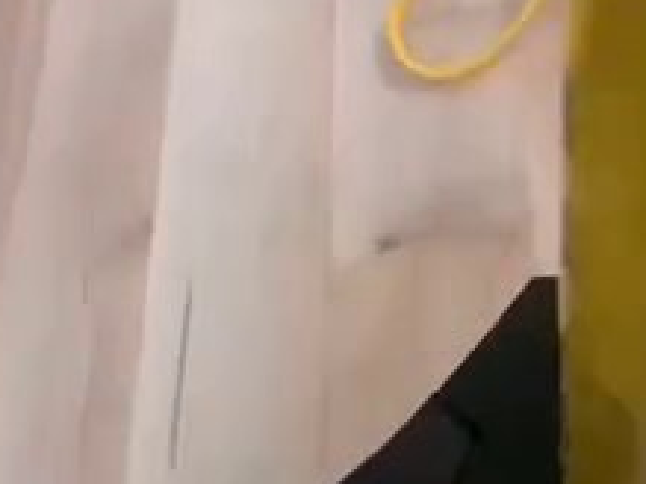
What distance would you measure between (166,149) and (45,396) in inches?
2.36

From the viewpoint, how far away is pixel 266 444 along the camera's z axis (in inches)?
7.52

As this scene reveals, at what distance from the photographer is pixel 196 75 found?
24.3 centimetres

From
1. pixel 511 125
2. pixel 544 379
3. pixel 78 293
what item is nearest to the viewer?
pixel 544 379

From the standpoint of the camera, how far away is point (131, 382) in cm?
21.5

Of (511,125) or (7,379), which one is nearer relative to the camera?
(511,125)

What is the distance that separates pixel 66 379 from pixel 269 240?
0.054m

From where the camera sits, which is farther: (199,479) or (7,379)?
(7,379)

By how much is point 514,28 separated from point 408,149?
0.034 meters

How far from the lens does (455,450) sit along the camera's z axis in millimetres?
68

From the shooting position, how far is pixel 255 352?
0.657 feet

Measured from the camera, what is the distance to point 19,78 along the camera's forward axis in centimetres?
27.9

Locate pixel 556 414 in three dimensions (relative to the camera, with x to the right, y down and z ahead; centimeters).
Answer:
(1.8, 1.3, 7.2)

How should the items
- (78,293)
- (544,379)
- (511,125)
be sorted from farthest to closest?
1. (78,293)
2. (511,125)
3. (544,379)

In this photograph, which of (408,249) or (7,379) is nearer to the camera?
(408,249)

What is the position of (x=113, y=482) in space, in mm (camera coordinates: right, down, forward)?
(-39, 47, 207)

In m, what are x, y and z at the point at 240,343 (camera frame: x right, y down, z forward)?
(-0.015, 0.020, 0.203)

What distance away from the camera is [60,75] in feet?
0.885

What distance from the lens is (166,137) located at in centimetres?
23.9

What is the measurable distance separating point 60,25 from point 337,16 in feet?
0.298

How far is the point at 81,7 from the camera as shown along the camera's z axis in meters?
0.278

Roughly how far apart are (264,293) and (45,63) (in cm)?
11.0
